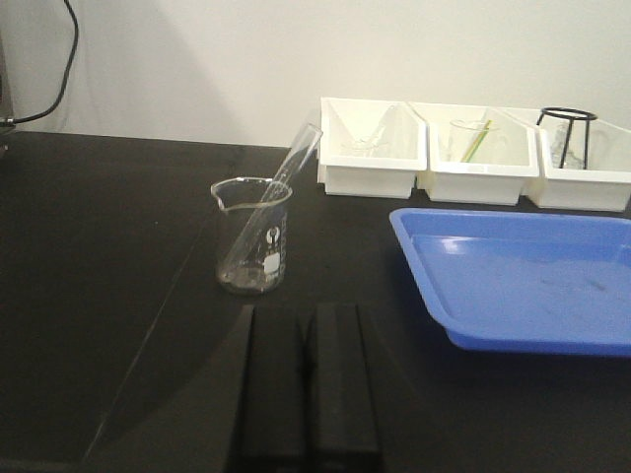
camera depth of the spot at (409, 222) = 604 millimetres
the spot at (610, 416) z-depth = 351 millimetres
distance the spot at (450, 199) to the spot at (228, 66) = 488 millimetres
the spot at (356, 17) → the spot at (409, 222) length = 466 millimetres
the spot at (450, 199) camera distance = 730 millimetres
measured depth of the spot at (356, 17) = 886 millimetres
depth of the spot at (297, 124) = 960 millimetres
